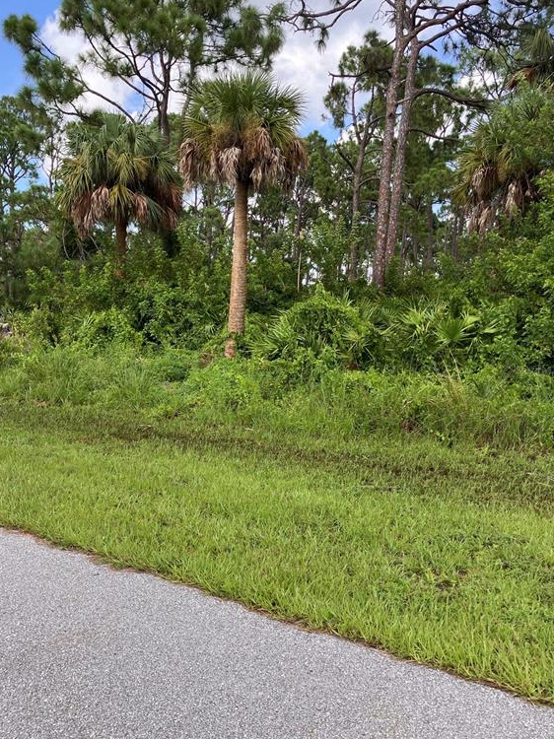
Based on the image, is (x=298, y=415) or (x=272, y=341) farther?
(x=272, y=341)

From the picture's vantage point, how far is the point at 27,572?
3431mm

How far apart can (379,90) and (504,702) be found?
27102 mm

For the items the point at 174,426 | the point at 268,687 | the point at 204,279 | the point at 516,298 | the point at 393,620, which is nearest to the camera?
the point at 268,687

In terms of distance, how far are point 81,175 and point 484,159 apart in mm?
10180

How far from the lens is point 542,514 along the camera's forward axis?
4.57 m

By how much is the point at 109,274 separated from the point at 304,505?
1110cm

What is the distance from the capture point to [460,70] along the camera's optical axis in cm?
1827

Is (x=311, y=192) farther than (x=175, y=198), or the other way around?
(x=311, y=192)

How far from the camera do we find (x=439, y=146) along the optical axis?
85.5 feet

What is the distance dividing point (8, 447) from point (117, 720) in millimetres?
4908

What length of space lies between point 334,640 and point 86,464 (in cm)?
380

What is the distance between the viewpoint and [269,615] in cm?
293

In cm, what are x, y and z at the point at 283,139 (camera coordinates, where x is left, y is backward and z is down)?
(-12, -1011, -445)

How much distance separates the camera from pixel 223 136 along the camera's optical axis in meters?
10.2

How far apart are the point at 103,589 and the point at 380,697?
1.78 m

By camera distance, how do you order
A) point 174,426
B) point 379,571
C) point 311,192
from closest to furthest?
1. point 379,571
2. point 174,426
3. point 311,192

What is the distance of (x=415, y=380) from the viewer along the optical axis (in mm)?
8375

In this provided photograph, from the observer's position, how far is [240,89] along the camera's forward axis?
32.5 feet

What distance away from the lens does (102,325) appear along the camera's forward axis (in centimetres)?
1290

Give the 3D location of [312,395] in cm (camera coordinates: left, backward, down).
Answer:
(-57, -835, 42)

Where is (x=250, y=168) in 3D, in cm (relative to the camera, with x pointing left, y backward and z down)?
(52, -1043, -400)

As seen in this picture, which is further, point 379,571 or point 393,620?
point 379,571
